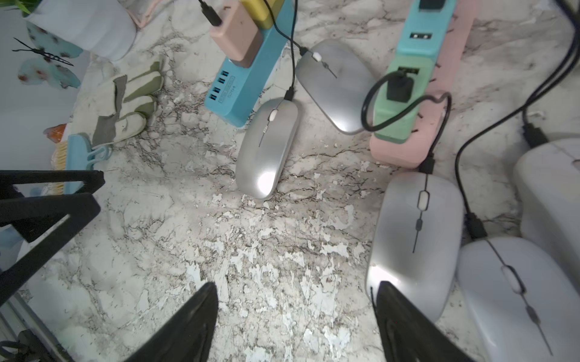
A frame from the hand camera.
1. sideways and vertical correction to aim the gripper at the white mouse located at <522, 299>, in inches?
right: 5.8 inches; down: 1.3 inches
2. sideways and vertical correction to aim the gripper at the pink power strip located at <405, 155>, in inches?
right: 3.6 inches; up: 1.2 inches
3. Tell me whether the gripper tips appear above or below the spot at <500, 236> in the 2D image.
below
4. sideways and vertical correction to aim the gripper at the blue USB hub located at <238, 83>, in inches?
left: 2.5 inches; up: 3.0 inches
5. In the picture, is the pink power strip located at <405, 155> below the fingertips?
no
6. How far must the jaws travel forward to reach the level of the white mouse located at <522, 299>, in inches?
roughly 0.9 inches
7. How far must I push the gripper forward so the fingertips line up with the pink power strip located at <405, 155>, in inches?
roughly 3.6 inches
